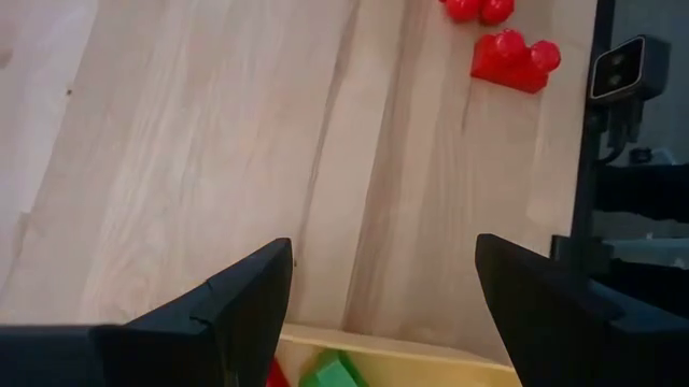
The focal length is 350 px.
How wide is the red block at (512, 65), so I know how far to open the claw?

about 41 mm

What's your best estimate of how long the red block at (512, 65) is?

about 64 mm

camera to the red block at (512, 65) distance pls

about 285 mm

